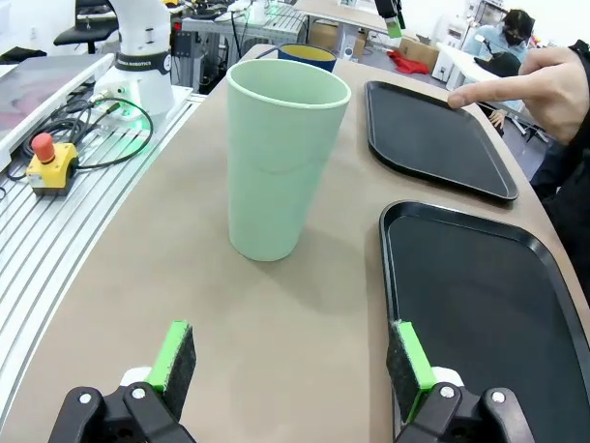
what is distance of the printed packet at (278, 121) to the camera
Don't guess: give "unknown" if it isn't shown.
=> unknown
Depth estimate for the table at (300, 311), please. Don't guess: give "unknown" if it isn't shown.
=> 27.9 centimeters, roughly.
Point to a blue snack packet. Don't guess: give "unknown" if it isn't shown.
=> unknown
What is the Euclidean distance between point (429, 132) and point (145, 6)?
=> It's about 59.0 centimeters.
